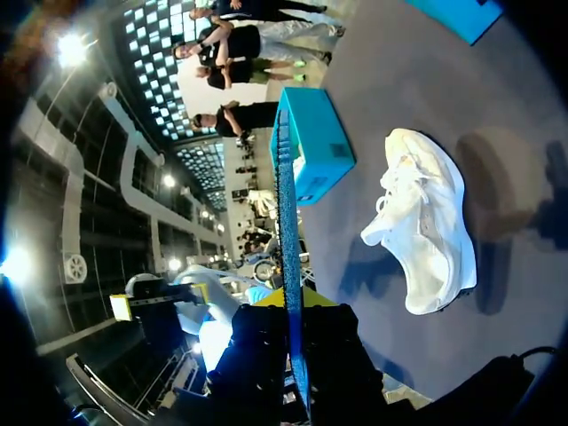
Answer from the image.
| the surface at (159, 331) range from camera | 18.0 centimetres. |
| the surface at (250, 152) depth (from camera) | 721.4 centimetres. |
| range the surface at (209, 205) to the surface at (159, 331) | 813.2 centimetres. |
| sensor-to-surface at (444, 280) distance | 17.0 centimetres. |
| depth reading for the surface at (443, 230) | 17.4 centimetres. |
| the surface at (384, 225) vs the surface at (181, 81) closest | The surface at (384, 225). |
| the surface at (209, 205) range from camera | 747.4 centimetres. |
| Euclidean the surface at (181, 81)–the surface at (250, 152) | 418.7 centimetres. |
